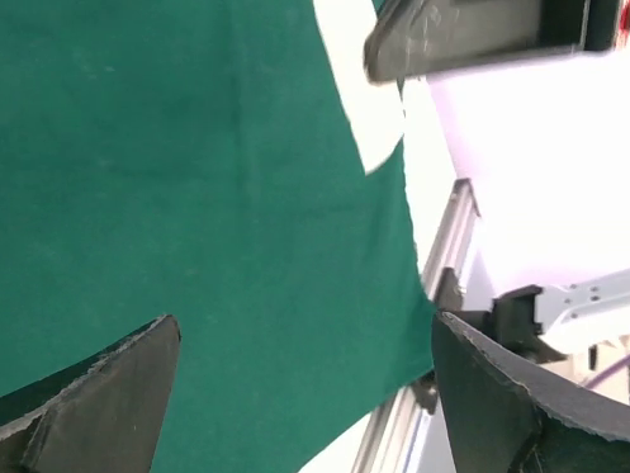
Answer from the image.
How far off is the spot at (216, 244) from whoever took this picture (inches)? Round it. 13 in
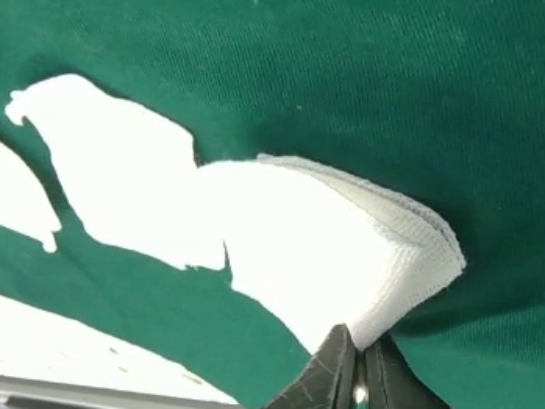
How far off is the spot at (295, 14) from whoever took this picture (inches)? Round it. 4 in
